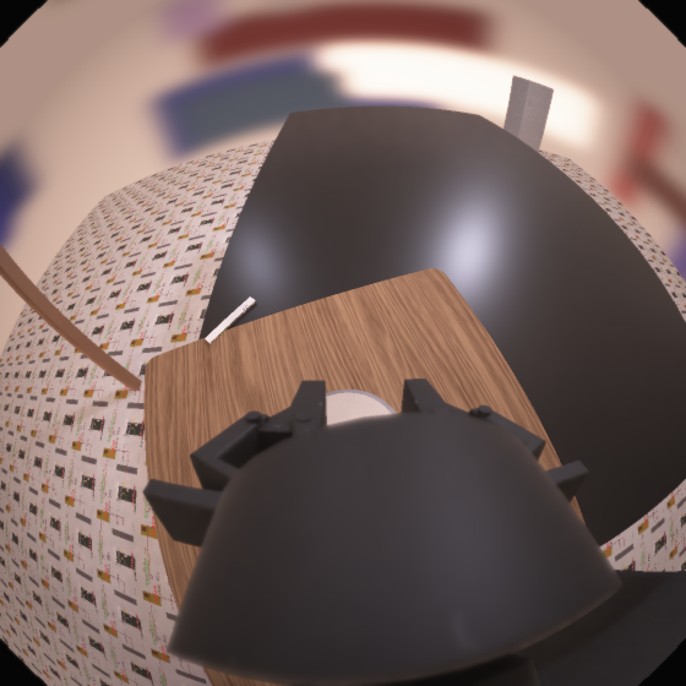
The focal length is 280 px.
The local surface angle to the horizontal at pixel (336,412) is 0 deg.
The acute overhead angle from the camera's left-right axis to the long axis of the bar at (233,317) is 51 deg.
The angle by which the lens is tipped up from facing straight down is 32 deg.
